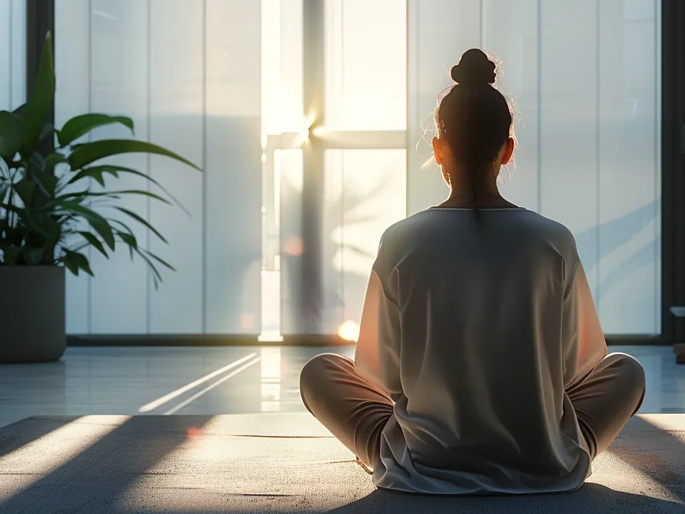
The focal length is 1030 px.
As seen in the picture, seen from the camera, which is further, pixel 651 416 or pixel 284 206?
pixel 284 206

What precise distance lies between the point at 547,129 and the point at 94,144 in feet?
7.22

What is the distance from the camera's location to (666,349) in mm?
4871

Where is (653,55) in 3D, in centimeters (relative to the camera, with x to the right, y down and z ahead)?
(159, -104, 516)

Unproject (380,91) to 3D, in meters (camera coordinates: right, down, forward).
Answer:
(0.20, -0.85, 5.29)

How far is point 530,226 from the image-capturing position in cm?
138

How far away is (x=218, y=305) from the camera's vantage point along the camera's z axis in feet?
17.6

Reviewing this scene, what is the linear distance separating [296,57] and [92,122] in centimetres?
126

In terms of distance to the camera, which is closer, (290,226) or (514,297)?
(514,297)

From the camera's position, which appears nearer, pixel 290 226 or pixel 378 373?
pixel 378 373

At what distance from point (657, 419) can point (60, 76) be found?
3955 mm

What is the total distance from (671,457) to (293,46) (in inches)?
152

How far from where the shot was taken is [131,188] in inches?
213

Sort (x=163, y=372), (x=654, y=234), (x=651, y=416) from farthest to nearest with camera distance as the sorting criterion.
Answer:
(x=654, y=234) → (x=163, y=372) → (x=651, y=416)

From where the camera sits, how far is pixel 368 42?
17.3 ft

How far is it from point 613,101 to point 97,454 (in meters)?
3.85

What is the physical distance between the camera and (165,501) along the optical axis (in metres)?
1.53

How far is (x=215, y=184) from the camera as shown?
17.6 ft

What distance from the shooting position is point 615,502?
143cm

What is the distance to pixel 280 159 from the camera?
536 centimetres

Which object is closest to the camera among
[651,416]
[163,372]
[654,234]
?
[651,416]

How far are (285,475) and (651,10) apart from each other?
4.15m

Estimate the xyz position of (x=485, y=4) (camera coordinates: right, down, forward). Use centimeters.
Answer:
(72, -128, 520)
